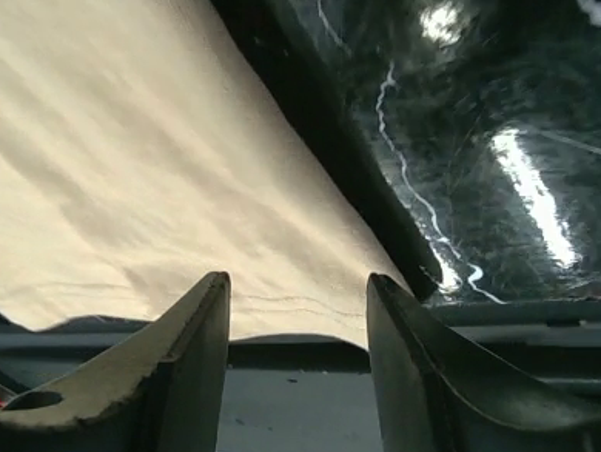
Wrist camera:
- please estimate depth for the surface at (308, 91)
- 5.4 inches.
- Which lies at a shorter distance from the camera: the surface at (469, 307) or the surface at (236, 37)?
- The surface at (236, 37).
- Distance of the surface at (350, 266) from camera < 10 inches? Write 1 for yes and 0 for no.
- 1
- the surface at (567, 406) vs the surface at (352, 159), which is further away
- The surface at (352, 159).
